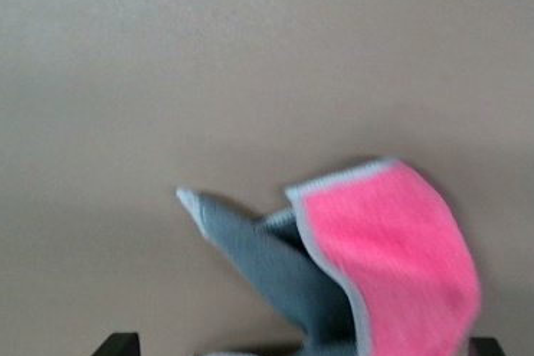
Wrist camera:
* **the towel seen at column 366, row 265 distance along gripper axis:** 4 in
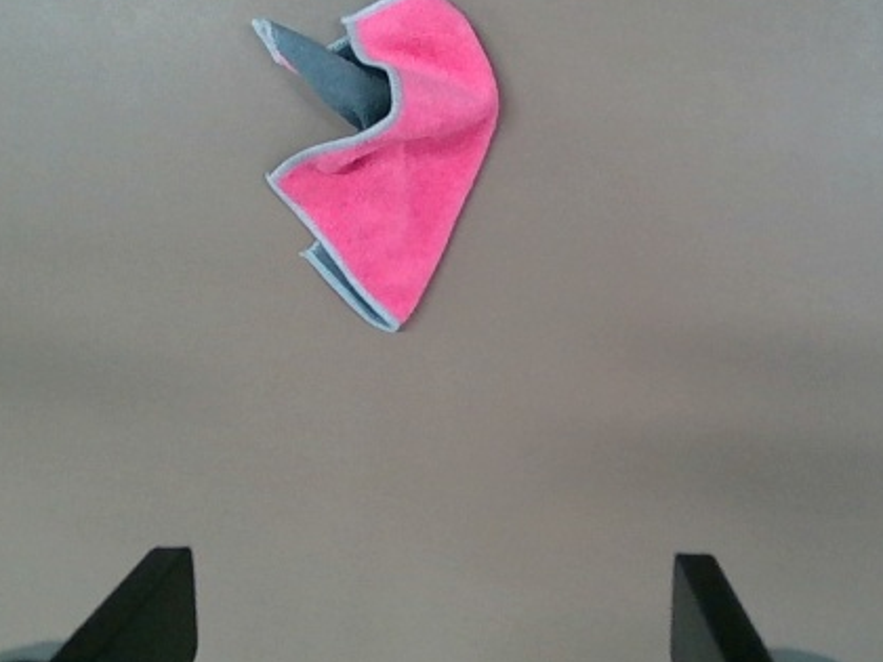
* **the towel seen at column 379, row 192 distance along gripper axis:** 15 in
